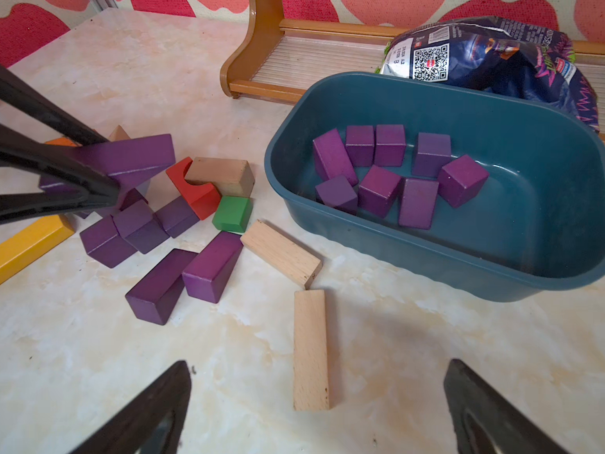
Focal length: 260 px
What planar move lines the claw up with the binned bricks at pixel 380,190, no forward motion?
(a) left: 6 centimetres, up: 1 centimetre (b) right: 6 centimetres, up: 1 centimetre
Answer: b
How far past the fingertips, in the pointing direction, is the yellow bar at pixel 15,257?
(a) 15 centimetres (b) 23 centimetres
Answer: a
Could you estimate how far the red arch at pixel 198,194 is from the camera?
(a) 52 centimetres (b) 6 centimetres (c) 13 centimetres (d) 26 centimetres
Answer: d
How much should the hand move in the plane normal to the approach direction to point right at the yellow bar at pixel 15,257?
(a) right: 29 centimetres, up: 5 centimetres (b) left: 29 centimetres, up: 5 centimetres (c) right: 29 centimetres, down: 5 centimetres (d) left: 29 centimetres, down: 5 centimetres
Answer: d
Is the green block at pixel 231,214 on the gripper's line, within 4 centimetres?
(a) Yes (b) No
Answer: b
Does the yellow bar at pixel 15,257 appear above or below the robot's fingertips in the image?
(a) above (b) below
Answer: a
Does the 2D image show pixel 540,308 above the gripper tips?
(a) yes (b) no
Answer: a
